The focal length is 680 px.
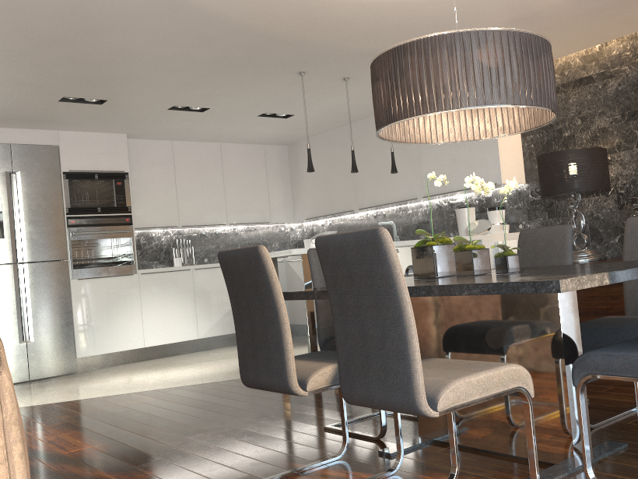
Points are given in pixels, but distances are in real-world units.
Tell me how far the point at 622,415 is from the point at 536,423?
81 centimetres

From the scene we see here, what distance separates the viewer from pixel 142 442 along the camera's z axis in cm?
390

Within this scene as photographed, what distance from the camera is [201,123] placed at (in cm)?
762

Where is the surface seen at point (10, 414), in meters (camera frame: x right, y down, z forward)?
(-0.94, 0.54, 2.27)

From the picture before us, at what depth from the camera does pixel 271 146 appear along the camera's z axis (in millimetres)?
9203

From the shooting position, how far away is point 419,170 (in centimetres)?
720

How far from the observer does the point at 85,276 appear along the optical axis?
24.8ft

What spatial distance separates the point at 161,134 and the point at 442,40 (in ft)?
19.4

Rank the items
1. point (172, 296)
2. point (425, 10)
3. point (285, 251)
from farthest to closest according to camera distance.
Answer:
point (172, 296) → point (285, 251) → point (425, 10)

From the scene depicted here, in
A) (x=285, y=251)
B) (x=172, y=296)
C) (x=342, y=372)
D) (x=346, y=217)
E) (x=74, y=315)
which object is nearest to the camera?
(x=342, y=372)

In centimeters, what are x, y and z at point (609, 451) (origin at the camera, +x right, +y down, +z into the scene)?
(116, 85, 262)

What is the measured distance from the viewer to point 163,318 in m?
7.97

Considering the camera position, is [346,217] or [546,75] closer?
[546,75]

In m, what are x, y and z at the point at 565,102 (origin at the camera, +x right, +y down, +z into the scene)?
(2.25, -1.26, 6.02)

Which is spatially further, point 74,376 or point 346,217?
point 346,217

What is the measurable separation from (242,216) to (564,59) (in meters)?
4.50

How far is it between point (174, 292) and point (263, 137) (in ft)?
7.10

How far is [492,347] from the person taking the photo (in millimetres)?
2803

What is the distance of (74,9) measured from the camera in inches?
168

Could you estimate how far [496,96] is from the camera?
256 centimetres

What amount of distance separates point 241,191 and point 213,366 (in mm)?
2820

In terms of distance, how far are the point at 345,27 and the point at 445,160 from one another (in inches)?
96.0
